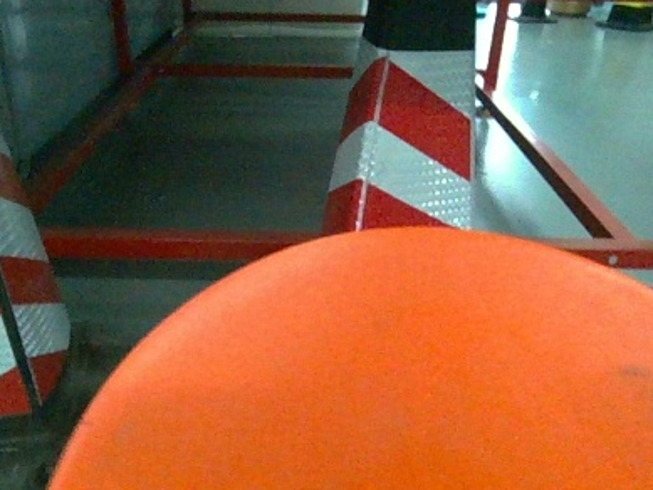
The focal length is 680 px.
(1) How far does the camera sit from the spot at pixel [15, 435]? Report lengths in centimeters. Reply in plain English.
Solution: Depth: 78.3 centimeters.
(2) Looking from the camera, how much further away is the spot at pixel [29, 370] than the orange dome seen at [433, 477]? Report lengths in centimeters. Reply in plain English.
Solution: The spot at pixel [29, 370] sits 70.7 centimeters further back.
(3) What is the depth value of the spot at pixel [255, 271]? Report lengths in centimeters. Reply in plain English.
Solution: Roughly 9.3 centimeters from the viewpoint.
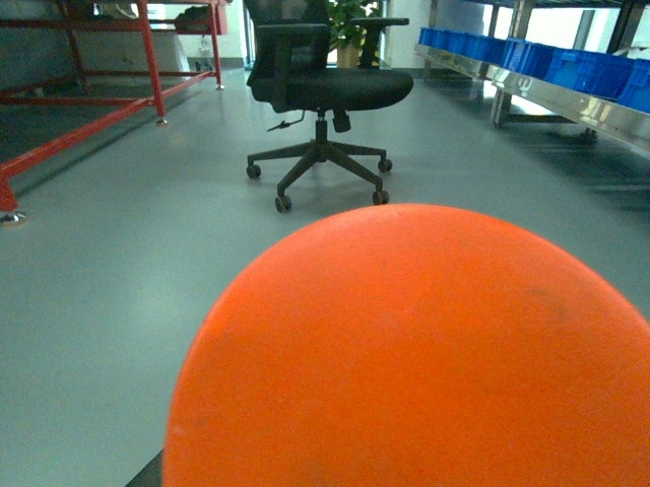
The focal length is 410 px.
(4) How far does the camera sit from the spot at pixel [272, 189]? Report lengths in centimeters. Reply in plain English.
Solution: Depth: 170.0 centimeters.
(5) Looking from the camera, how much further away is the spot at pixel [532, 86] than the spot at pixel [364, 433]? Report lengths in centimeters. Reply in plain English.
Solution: The spot at pixel [532, 86] sits 183.3 centimeters further back.
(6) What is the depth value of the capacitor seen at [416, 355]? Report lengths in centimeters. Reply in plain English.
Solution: Roughly 7.4 centimeters from the viewpoint.
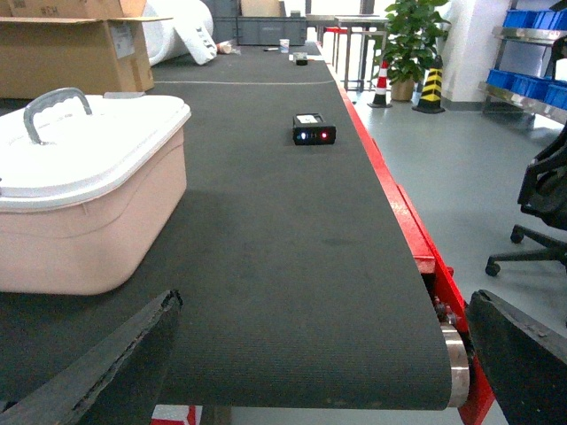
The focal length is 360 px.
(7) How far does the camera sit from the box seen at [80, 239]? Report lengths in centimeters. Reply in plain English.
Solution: Depth: 33.8 centimeters.
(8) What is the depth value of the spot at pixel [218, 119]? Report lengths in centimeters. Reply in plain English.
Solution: Roughly 101.6 centimeters from the viewpoint.
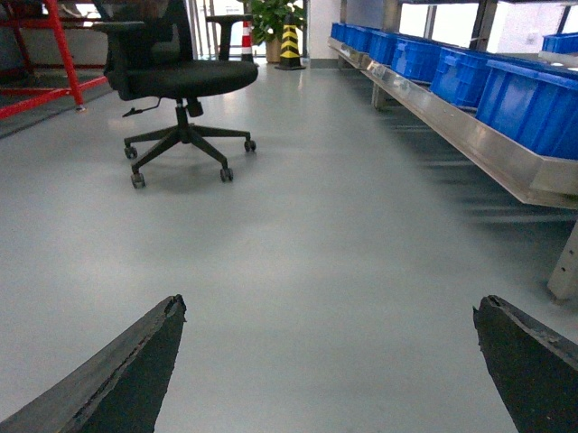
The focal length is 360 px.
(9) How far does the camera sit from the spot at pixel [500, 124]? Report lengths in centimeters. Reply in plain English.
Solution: Depth: 95.0 centimeters.
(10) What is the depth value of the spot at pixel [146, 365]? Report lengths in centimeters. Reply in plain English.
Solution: Roughly 8.3 centimeters from the viewpoint.
